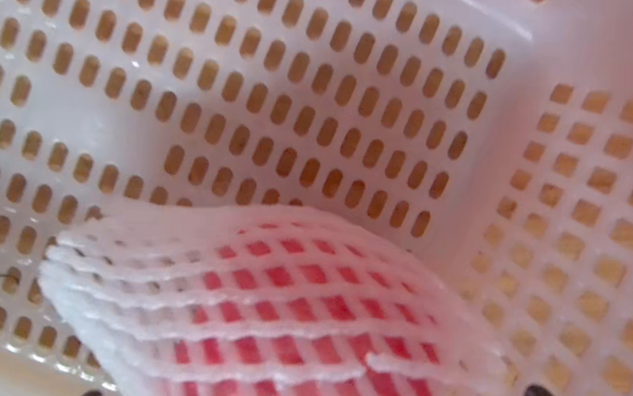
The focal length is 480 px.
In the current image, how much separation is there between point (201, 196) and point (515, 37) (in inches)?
5.10

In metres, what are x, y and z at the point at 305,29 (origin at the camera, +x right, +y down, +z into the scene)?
(-0.004, -0.058, 0.170)

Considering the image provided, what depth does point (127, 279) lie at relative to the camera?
0.14 m

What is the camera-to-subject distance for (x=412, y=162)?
0.612ft

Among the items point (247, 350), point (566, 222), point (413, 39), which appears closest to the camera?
point (247, 350)

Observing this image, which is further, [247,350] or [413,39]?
[413,39]

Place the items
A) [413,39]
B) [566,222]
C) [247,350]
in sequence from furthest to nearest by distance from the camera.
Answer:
[413,39] → [566,222] → [247,350]

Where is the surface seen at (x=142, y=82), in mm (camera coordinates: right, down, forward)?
(-62, -39, 171)

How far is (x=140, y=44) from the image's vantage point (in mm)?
167

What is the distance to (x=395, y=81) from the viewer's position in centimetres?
17.9

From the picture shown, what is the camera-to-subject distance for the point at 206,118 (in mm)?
176

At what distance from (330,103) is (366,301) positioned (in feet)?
0.24

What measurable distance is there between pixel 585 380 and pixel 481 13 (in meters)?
0.12

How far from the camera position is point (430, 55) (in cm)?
17.7

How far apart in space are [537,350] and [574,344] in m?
0.01

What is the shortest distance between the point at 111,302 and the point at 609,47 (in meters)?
0.16

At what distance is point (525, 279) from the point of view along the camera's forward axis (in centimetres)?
16.2

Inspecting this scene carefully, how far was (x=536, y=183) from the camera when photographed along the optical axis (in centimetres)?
16.6

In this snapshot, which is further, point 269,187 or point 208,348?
point 269,187

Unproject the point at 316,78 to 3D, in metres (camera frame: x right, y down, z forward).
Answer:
(0.000, -0.042, 0.175)

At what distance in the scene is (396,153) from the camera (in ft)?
0.61

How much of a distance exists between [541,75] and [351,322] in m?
0.11

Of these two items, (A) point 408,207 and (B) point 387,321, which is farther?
(A) point 408,207
